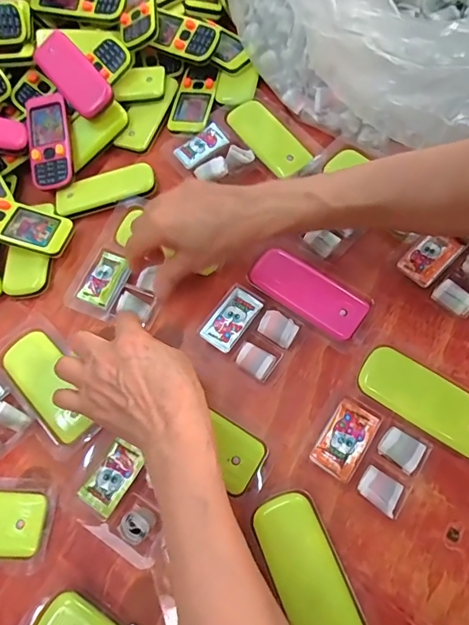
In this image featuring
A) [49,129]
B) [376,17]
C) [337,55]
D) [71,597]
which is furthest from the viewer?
[49,129]

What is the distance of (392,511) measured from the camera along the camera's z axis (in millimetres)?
297

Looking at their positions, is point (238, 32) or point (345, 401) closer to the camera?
point (345, 401)

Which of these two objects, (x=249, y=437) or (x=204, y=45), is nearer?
(x=249, y=437)

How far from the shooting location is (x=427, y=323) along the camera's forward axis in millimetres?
366

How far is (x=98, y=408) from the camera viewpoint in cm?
29.7

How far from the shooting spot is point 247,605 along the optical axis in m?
0.21

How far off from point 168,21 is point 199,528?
0.53 m

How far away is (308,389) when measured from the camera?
13.97 inches

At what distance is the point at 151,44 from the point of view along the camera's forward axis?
19.25 inches

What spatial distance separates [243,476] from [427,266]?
0.23 metres

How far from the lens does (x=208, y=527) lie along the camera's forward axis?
0.24m

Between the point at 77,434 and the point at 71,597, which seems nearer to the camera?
the point at 71,597

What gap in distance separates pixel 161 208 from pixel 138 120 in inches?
8.46

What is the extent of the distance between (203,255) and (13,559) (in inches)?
10.60

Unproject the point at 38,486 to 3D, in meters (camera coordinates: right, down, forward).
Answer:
(-0.157, 0.140, 0.345)

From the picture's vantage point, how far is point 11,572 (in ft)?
1.05

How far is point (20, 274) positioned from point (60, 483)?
0.20 m

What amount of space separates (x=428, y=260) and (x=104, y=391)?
28.7 cm

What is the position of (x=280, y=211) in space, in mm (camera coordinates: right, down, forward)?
(32, -71, 301)

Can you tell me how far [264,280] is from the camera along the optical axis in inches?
15.09

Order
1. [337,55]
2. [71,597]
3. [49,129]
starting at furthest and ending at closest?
[49,129]
[337,55]
[71,597]

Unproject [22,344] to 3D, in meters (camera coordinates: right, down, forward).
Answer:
(-0.189, 0.028, 0.383)
